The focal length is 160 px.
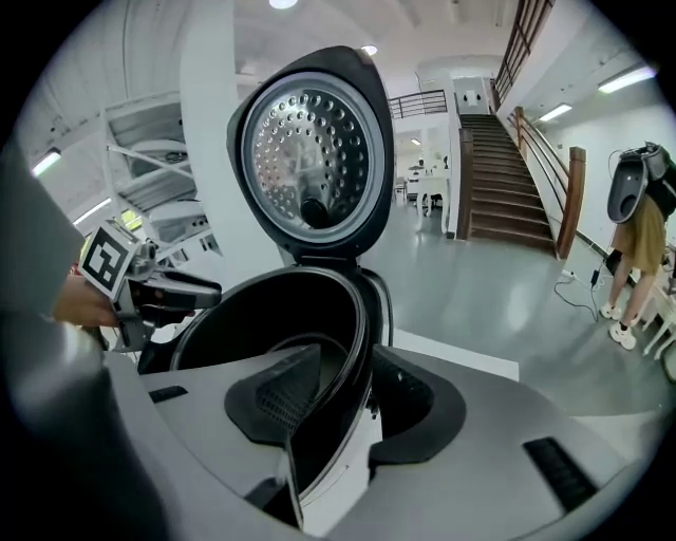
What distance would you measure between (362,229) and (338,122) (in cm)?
12.7

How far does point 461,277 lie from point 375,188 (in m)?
1.532

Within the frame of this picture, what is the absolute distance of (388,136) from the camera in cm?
11.8

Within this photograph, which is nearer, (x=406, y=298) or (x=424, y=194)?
(x=406, y=298)

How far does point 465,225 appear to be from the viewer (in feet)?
5.276

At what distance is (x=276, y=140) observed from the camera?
0.172m

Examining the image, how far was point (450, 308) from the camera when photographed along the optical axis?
1.068m

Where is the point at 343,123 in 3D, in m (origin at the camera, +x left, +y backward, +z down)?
(0.002, -0.133, -0.154)

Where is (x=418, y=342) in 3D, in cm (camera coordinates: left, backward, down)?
(-15.2, -29.9, 15.6)

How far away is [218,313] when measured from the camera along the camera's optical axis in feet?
0.572

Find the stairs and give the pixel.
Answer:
[506,201]

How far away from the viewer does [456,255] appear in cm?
155.3

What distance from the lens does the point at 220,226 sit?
0.602m

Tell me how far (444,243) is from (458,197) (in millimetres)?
590

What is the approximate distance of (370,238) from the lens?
0.633ft

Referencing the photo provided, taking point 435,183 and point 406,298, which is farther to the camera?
point 435,183

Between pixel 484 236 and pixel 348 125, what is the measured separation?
232.3 centimetres

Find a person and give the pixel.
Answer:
(638, 239)

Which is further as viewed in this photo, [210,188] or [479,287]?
[479,287]
